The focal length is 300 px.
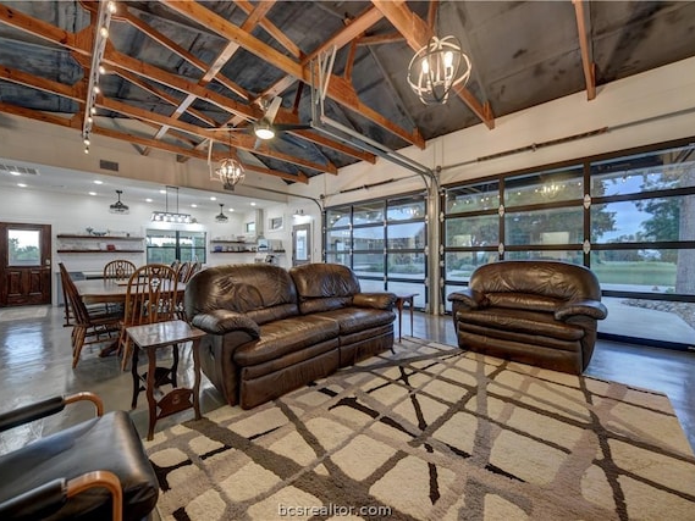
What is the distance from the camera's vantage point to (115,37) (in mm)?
3403

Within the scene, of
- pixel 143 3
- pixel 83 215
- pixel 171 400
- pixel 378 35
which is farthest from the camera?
pixel 83 215

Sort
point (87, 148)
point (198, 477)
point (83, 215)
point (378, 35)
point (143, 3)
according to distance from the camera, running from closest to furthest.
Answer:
point (198, 477) → point (143, 3) → point (378, 35) → point (87, 148) → point (83, 215)

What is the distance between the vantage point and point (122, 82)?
440 cm

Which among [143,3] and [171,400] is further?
[143,3]

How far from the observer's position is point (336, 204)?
25.5 feet

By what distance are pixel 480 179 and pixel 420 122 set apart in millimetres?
1541

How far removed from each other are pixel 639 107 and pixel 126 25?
625 cm

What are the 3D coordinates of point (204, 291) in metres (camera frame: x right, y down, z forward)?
(-1.32, 0.28, 2.67)

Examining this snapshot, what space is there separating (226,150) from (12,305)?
19.9 feet

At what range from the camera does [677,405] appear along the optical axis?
240cm

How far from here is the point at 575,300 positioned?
11.1 feet

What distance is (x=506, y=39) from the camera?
3.88 metres

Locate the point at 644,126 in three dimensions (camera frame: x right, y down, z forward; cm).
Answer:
(372, -169, 392)

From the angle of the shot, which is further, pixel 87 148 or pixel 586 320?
pixel 87 148

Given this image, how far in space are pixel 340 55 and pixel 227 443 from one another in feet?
15.6

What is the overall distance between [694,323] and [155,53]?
7.40 m

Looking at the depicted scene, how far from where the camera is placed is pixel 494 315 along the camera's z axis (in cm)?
341

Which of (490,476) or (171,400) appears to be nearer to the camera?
(490,476)

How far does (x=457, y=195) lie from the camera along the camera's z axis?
18.8 ft

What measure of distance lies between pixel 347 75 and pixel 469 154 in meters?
2.60

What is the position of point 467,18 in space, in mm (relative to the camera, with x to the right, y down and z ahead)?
(1437, -2922, 3670)

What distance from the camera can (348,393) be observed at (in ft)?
8.18
